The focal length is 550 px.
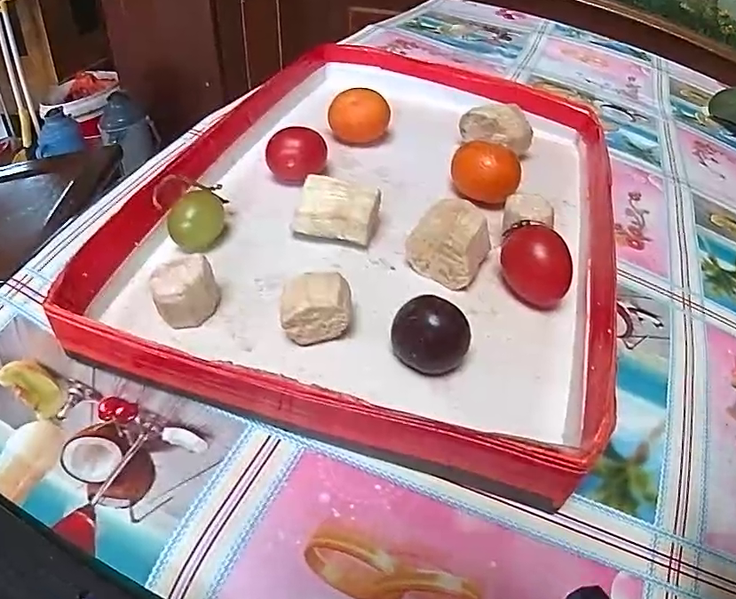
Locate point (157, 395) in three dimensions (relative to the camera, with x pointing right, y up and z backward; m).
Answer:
(-0.076, -0.032, -0.185)

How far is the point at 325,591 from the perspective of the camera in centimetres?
13.5

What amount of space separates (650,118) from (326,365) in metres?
0.416

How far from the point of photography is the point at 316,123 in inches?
13.18

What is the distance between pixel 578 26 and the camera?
1142 mm

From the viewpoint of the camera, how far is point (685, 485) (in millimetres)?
168

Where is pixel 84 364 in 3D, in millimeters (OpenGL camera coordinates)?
(-111, -21, -194)

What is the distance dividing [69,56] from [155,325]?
6.758 feet

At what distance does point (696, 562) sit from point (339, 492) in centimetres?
12.6

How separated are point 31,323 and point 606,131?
40.5cm

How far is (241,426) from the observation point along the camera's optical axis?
17.7 centimetres

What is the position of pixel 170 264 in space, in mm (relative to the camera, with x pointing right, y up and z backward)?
(-74, 16, -198)

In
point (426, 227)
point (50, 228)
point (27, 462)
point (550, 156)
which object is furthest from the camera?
point (50, 228)

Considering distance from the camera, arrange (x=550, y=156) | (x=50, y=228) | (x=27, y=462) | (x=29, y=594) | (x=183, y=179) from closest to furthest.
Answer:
(x=29, y=594)
(x=27, y=462)
(x=183, y=179)
(x=550, y=156)
(x=50, y=228)

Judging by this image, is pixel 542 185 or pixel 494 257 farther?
pixel 542 185

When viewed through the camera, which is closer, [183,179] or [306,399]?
[306,399]

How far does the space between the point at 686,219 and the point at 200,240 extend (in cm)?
28.8

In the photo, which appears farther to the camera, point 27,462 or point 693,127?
point 693,127

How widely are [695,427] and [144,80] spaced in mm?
1723

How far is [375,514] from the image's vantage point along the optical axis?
155 millimetres

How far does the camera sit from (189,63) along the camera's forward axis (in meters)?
1.428

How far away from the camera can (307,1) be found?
135.7 centimetres

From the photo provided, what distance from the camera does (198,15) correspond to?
131.1 cm
